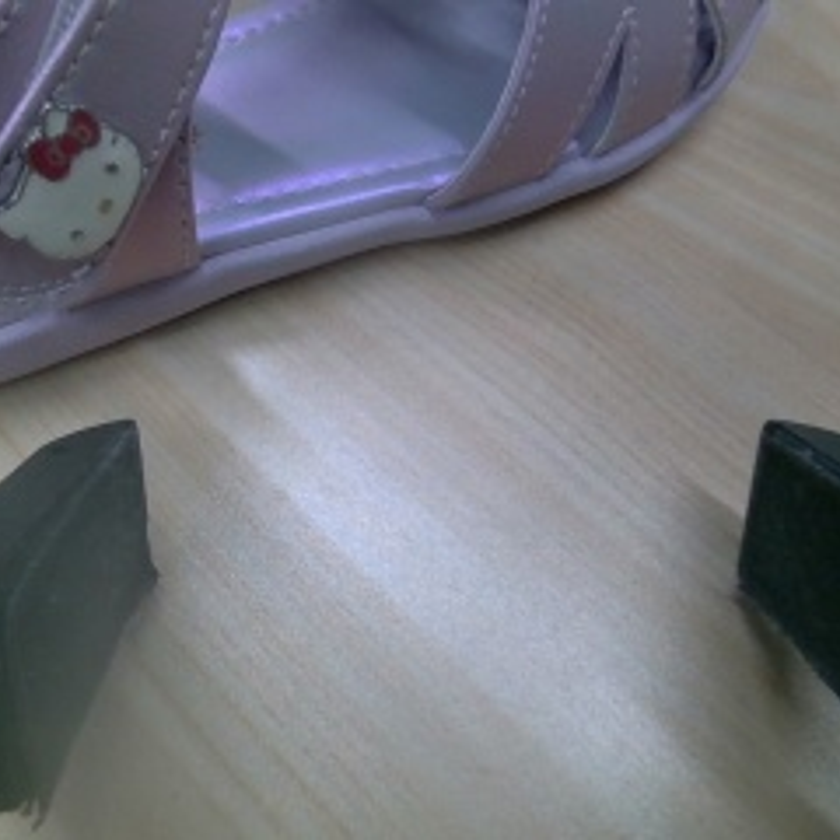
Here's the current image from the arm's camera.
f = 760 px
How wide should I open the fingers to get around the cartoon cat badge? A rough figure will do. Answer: approximately 12 millimetres
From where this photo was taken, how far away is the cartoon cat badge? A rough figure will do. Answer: approximately 79 millimetres
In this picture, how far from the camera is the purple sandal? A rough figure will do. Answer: approximately 81 millimetres
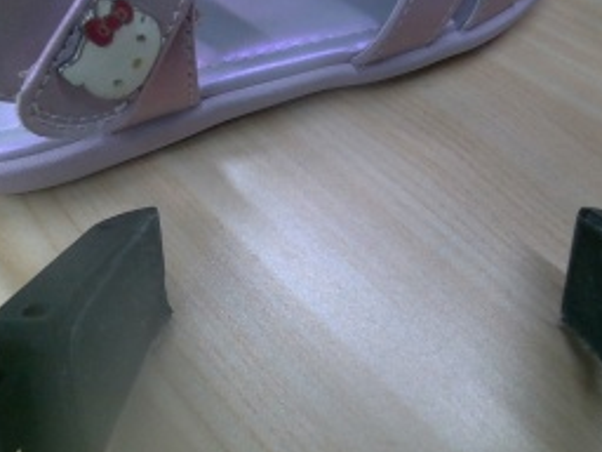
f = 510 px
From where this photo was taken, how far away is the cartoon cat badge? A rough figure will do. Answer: approximately 79 millimetres
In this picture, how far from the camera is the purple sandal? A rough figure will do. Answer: approximately 76 millimetres
